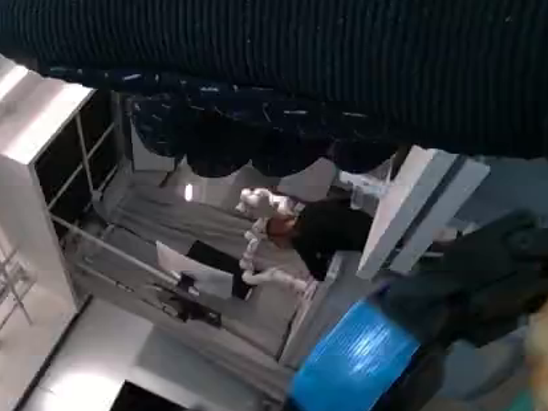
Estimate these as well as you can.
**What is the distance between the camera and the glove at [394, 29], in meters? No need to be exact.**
That's 0.06 m.

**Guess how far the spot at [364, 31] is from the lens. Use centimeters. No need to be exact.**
Close to 7 cm.

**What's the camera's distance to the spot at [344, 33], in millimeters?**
I'd estimate 66 mm.

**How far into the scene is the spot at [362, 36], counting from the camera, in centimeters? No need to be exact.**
It's roughly 7 cm from the lens.

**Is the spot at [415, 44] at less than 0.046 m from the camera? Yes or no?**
no

